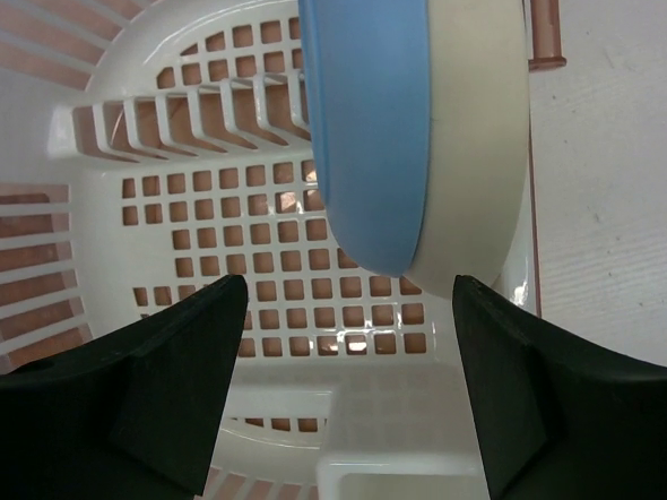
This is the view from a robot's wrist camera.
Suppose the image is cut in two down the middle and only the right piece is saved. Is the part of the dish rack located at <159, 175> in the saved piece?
no
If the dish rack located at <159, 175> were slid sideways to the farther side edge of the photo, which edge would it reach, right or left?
right
